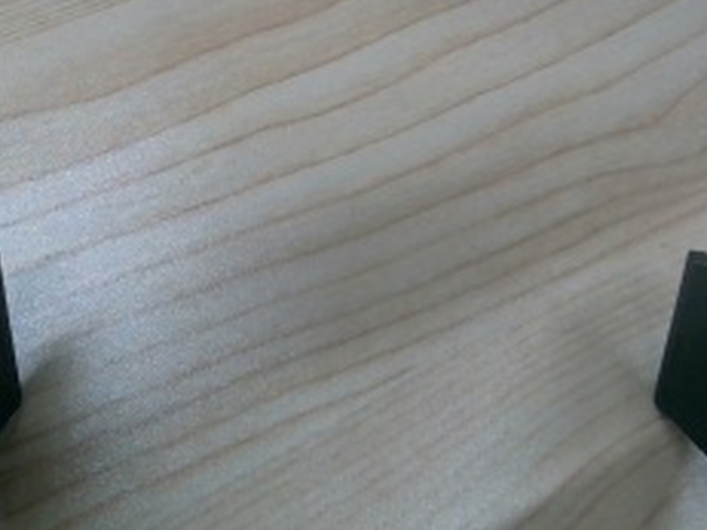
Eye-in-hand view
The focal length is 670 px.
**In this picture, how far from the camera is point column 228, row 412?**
In camera coordinates, point column 228, row 412 has a depth of 106 millimetres.

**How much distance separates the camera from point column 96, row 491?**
Point column 96, row 491 lies at roughly 98 millimetres from the camera.

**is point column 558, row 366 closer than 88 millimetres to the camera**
No.

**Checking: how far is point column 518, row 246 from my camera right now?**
The camera sees point column 518, row 246 at a depth of 125 millimetres.

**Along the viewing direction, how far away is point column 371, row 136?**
The depth of point column 371, row 136 is 132 millimetres.

